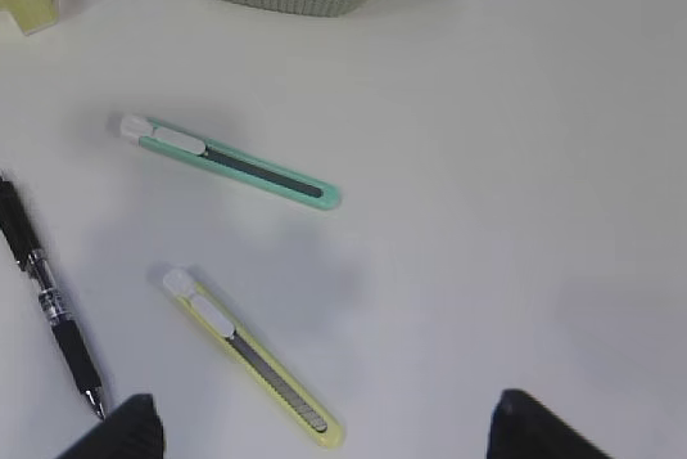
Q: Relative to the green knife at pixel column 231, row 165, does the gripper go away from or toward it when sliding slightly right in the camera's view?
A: Away from.
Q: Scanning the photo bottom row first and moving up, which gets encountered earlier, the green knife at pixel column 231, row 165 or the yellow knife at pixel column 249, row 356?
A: The yellow knife.
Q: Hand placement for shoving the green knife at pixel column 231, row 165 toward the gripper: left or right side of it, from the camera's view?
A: Left.
